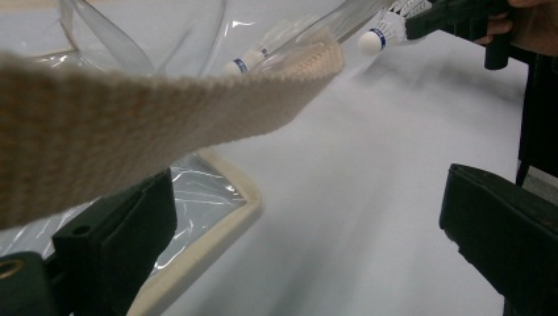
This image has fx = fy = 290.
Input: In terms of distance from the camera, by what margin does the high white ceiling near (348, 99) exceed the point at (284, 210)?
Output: No high white ceiling in view, so I can't say.
